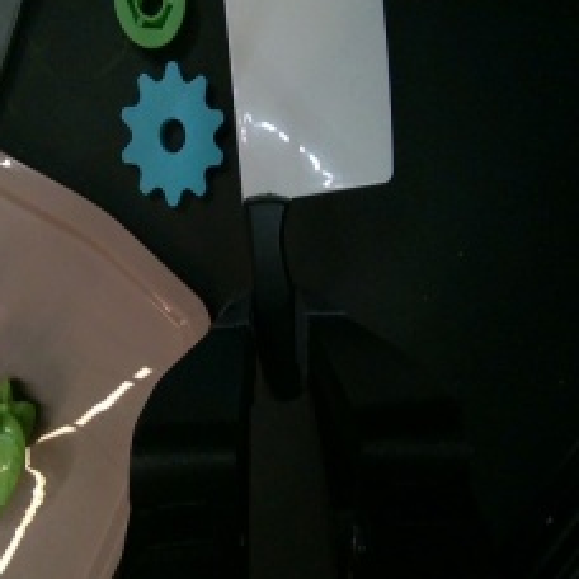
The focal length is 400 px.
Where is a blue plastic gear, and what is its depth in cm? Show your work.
Position in the image: (171, 100)
Edge pixels: (133, 133), (214, 133)
Size in pixels = 214 − 133 = 81 px
Real size ≈ 4.4 cm
Depth = focal length × real size ÷ size in pixels = 400 × 4.4 ÷ 81 = 21.7 cm
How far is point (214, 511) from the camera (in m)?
0.070
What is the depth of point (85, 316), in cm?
22.9
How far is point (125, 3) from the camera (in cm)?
19.9
